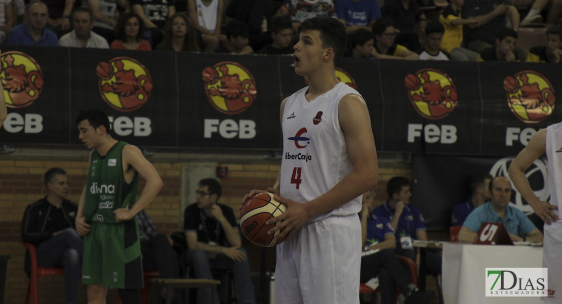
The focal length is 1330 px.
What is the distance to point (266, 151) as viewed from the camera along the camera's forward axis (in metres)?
17.6

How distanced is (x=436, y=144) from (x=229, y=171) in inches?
111

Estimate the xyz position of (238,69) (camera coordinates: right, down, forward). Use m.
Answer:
(-0.55, -1.08, 17.33)

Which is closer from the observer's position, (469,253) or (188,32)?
(469,253)

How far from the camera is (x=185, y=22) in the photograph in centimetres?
1770

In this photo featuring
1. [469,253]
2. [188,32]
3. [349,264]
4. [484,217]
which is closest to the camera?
[349,264]

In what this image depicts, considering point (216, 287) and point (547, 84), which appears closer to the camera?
point (216, 287)

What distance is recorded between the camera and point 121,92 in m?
16.6

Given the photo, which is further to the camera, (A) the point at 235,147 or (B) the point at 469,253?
(A) the point at 235,147

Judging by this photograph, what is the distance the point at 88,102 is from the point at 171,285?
11.7ft

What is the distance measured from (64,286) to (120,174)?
4381 millimetres

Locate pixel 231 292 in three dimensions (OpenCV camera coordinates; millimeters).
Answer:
(-607, 1727, 16297)

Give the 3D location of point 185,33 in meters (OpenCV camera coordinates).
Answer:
(-1.28, -1.59, 17.70)

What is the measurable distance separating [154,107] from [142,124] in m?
0.27

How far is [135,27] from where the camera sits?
17.4 metres

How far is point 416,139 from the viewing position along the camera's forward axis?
17.9m

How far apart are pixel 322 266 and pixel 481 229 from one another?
7444 millimetres

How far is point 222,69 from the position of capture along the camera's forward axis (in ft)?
56.6

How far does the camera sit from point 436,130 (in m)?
17.9

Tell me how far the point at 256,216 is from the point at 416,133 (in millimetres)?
11746

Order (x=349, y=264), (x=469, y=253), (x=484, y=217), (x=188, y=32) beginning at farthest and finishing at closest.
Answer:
(x=188, y=32) > (x=484, y=217) > (x=469, y=253) > (x=349, y=264)

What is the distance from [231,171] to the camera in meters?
17.7

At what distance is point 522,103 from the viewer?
18312 millimetres
